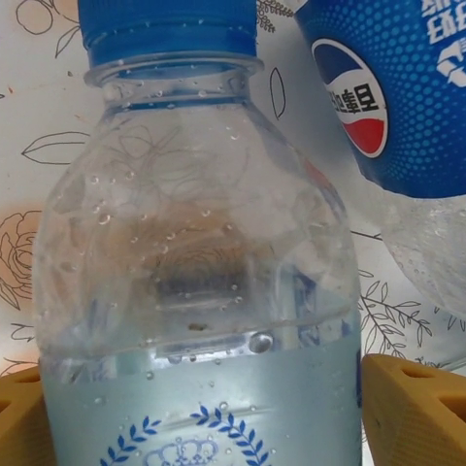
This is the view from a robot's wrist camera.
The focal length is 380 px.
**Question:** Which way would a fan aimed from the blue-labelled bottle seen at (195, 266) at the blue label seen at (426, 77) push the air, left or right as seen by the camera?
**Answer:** right

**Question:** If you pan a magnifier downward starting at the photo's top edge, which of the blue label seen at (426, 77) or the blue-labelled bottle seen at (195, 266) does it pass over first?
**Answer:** the blue label

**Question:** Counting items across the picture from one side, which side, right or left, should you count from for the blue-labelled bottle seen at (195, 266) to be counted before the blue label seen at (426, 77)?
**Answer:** left

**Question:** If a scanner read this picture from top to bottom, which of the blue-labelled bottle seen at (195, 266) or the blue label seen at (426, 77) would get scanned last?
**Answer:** the blue-labelled bottle

